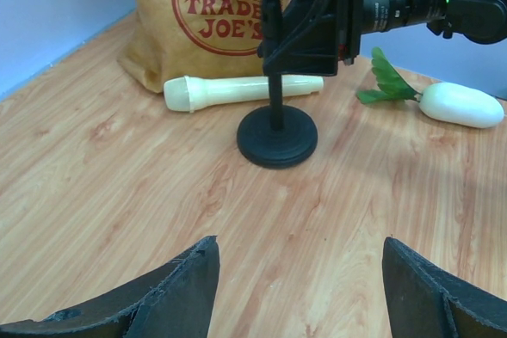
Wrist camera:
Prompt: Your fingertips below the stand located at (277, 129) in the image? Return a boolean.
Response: true

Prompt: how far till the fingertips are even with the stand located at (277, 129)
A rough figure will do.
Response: 31 centimeters

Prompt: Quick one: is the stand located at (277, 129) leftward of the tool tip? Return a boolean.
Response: true

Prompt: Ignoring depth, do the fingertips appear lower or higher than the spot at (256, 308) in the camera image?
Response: higher

